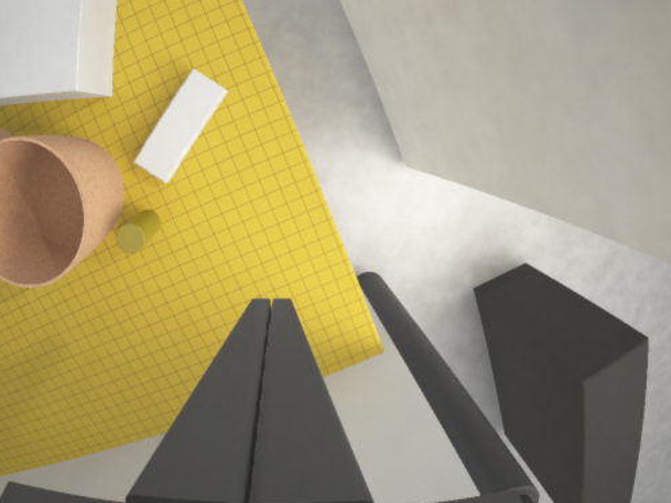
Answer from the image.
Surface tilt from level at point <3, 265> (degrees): 90°
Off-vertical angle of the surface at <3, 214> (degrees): 2°
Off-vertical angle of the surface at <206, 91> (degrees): 90°
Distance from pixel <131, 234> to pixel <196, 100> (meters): 0.098 m
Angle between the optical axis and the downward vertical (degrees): 19°
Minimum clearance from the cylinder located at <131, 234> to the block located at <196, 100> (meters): 0.026 m
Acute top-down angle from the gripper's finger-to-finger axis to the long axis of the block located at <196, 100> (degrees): 53°
